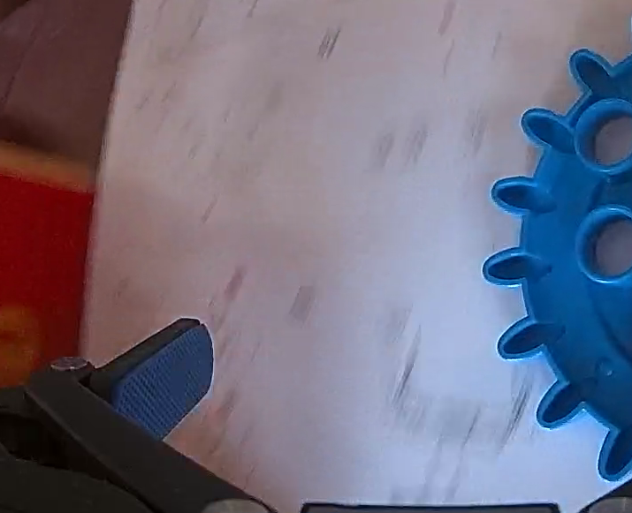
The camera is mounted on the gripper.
Depth estimate for the point at [594, 109], please. -> About 15.9 cm.
What's the camera depth reading for the point at [531, 260]? -> About 17.0 cm.
I need to know which of the point at [514, 320] and the point at [259, 313] is farther from the camera. -> The point at [259, 313].
